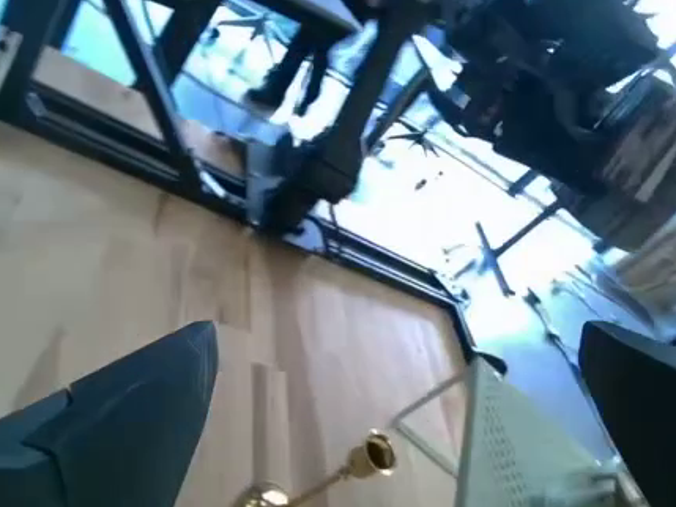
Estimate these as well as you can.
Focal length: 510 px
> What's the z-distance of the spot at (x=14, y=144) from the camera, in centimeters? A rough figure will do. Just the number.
57
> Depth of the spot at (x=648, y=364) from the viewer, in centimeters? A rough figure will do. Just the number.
8
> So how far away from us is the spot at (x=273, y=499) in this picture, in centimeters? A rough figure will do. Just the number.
47
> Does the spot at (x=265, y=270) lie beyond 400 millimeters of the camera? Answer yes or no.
Yes.
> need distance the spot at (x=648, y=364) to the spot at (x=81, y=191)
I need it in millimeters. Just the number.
609
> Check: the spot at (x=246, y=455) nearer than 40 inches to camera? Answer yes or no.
Yes.
